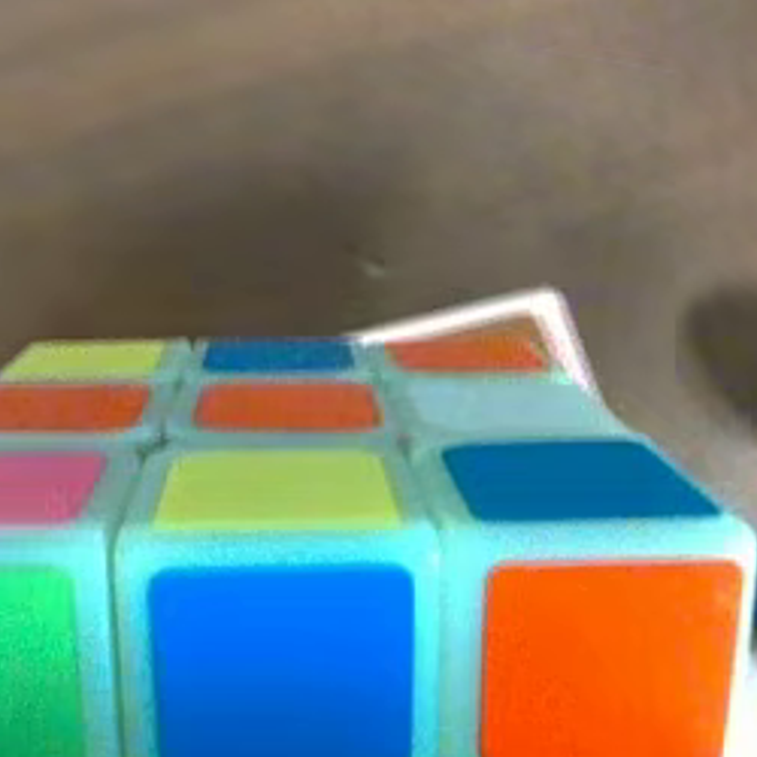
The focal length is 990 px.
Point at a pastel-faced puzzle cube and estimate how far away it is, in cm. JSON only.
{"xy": [277, 537], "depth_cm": 5.7}
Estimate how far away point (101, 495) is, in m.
0.062
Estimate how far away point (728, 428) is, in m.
0.378
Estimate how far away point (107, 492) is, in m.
0.063
